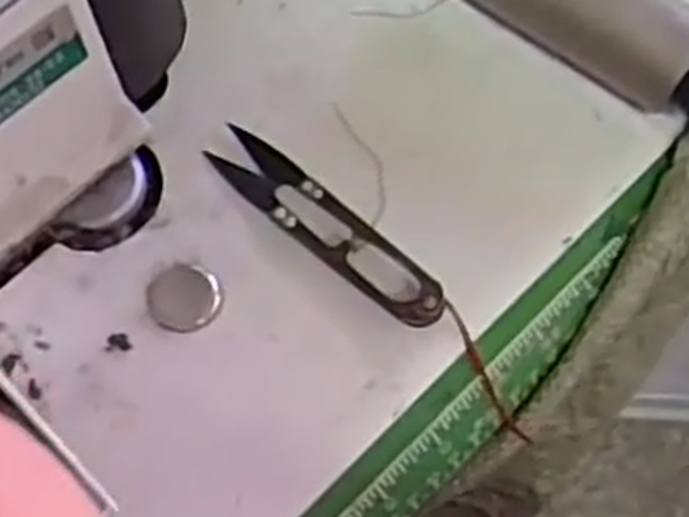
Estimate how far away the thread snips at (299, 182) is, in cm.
38.6
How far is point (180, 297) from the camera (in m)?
0.380
